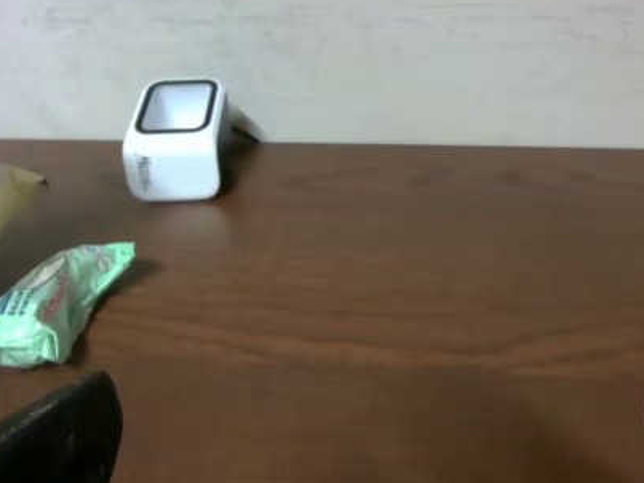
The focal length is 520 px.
the green packet from gripper fingertips: 12 in
forward distance from the jaw tips along the gripper's axis to the white barcode scanner: 15 in
the white barcode scanner left/right of gripper: Left
